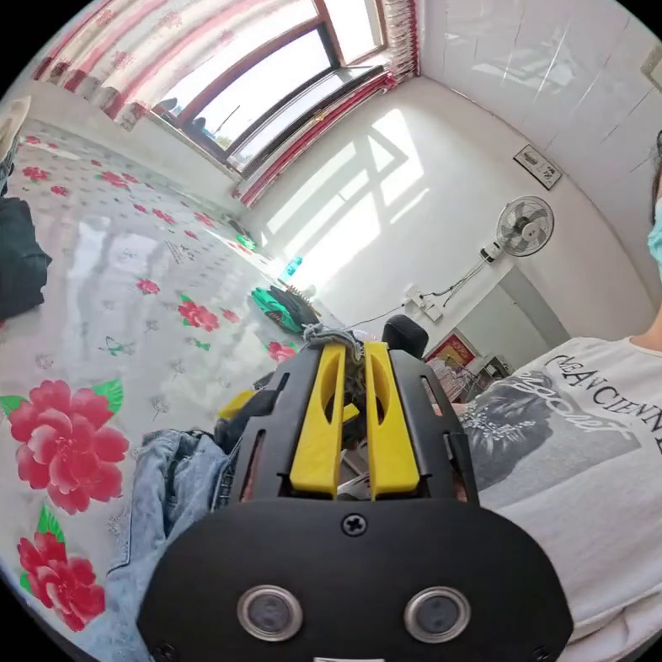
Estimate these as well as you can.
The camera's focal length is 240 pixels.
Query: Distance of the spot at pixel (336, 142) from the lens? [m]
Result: 1.732 m
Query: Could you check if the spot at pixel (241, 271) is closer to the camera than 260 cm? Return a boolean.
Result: true
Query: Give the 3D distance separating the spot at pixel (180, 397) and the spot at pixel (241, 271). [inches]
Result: 40.4 in
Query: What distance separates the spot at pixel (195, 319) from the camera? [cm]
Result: 64.2 cm
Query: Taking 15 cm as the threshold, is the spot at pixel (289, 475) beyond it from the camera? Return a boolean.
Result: false
